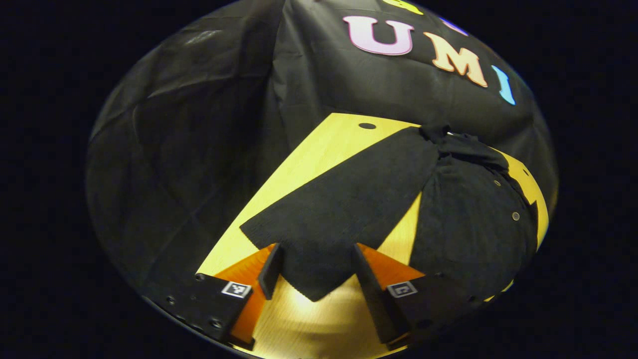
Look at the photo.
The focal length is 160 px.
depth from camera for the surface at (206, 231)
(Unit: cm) Around 38.4 cm.
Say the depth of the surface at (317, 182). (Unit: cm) Around 20.8 cm.
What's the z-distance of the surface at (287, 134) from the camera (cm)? Around 79.2 cm.
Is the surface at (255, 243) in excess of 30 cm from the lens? No.
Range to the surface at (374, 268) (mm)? Around 86 mm.
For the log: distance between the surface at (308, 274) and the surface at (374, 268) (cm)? Around 5.9 cm.
